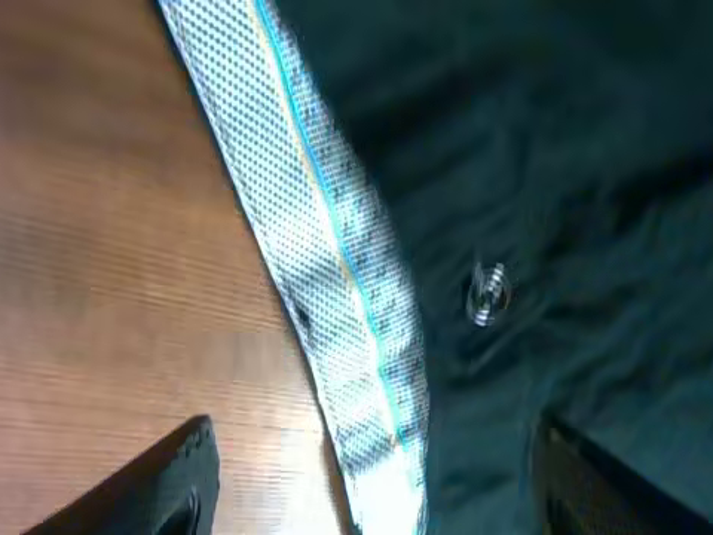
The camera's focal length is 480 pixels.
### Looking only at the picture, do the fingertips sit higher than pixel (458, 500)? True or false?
True

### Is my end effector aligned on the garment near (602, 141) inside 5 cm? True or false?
False

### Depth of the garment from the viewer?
About 16.4 cm

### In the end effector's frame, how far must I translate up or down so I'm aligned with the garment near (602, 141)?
Up: 3.9 cm

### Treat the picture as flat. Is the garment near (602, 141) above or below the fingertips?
Above

